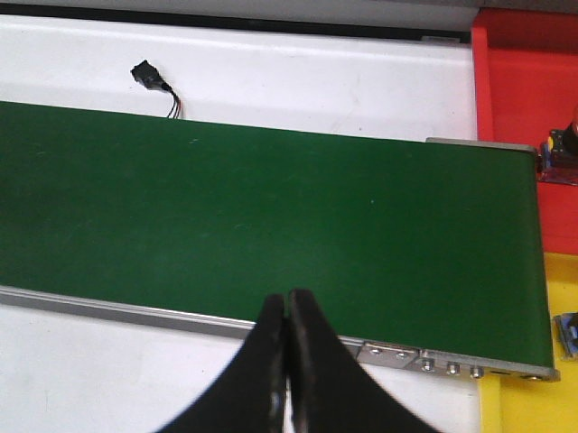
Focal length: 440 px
Operator: What three-part shift, in the hand's frame, reaches the yellow tray at (517, 405)? Roughly is fine.
Robot: It needs 157 mm to the right, 169 mm down and 147 mm forward.
Operator: Does the end effector have to travel left to line up with the red plastic tray at (525, 50)? Write 1 for yes and 0 for no.
Robot: 0
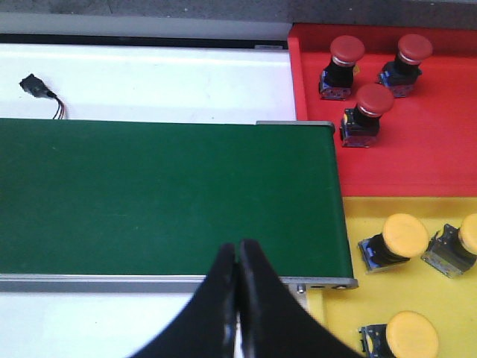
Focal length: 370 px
Operator: What three-part shift, in the hand's frame, reaches the yellow tray at (414, 286)? Roughly is fine.
Robot: It needs 169 mm to the right, 161 mm down and 201 mm forward.
Operator: Does the end effector have to travel left to line up with the red tray at (422, 156)? Write 1 for yes and 0 for no.
Robot: 0
